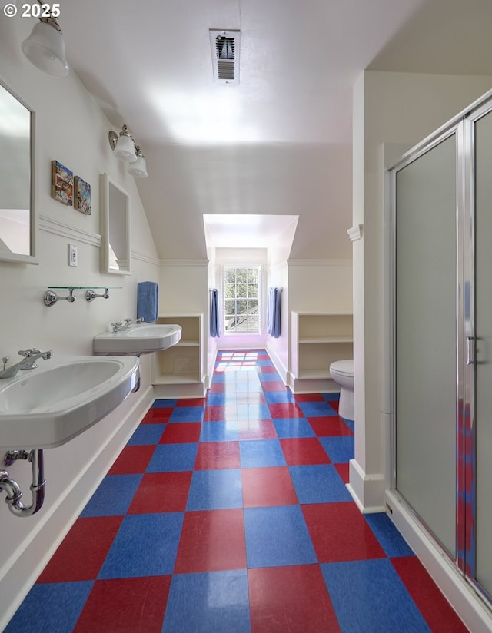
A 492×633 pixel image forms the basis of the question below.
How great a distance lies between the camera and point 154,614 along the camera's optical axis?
1.10 m

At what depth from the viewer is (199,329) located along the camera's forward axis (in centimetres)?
327

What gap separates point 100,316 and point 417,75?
7.45 feet

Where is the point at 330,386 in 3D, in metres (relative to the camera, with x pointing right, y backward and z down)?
(0.93, -3.44, 0.77)

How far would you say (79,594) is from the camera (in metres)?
1.17

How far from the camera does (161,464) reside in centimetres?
204

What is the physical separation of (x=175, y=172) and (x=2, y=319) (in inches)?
78.1

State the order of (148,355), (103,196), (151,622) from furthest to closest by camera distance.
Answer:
1. (148,355)
2. (103,196)
3. (151,622)

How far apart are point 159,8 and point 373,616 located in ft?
8.07

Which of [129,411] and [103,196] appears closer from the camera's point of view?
[103,196]

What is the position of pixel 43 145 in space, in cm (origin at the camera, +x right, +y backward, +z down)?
(-91, -139, -77)

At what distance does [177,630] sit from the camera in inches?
41.2

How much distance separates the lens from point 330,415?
9.28 feet

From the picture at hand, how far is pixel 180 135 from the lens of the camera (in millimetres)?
2295

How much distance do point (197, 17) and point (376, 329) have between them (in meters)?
1.65

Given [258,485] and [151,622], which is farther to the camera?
[258,485]

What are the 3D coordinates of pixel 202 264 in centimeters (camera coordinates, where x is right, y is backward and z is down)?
(-49, -353, -59)

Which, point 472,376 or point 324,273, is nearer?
point 472,376

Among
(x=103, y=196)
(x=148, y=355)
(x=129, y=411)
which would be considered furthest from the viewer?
(x=148, y=355)

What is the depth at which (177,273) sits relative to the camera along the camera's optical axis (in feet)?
11.6

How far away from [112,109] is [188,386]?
8.03 ft

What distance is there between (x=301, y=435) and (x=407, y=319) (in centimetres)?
136

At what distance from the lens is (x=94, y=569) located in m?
1.27
